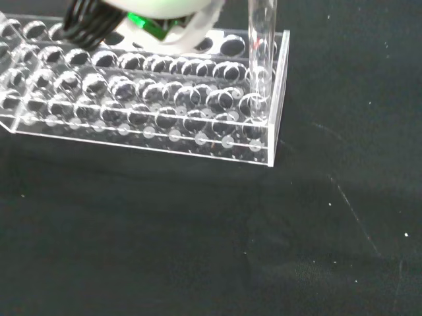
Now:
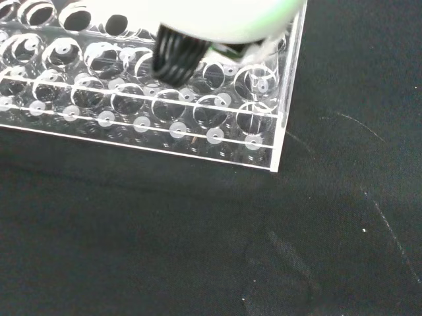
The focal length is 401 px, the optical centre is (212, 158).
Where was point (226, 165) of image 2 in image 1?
[236, 162]
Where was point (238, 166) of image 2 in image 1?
[245, 163]
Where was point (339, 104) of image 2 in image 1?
[314, 117]
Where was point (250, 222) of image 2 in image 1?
[250, 201]
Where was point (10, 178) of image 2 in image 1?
[83, 175]
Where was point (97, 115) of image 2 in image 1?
[143, 129]
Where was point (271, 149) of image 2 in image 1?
[266, 149]
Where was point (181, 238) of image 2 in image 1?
[202, 213]
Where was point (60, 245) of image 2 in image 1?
[119, 219]
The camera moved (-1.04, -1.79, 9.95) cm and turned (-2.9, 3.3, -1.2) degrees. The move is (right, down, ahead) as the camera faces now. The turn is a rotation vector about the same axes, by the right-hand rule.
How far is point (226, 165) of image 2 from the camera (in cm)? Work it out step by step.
Match in image 1: (236, 162)
Lens distortion: small
With the camera's turn undone = (236, 162) rotated by (2.9, -3.3, 1.2) degrees = (213, 142)
Shift in y = 142 - 165 = -23 px
Pixels from centre = 142 - 158 = -16 px
Depth = (focal length · move down - pixels from centre · move ahead) / shift = (401 · (-1.79) - (-16) · 9.95) / (-23) = (-717.79 - (-159.2)) / (-23) = -558.59 / (-23) = 24.3 cm
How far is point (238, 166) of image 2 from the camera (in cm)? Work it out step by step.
Match in image 1: (245, 163)
Lens distortion: small
With the camera's turn undone = (245, 163) rotated by (2.9, -3.3, 1.2) degrees = (222, 143)
Shift in y = 143 - 166 = -23 px
Pixels from centre = 143 - 158 = -15 px
Depth = (focal length · move down - pixels from centre · move ahead) / shift = (401 · (-1.79) - (-15) · 9.95) / (-23) = (-717.79 - (-149.25)) / (-23) = -568.54 / (-23) = 24.7 cm
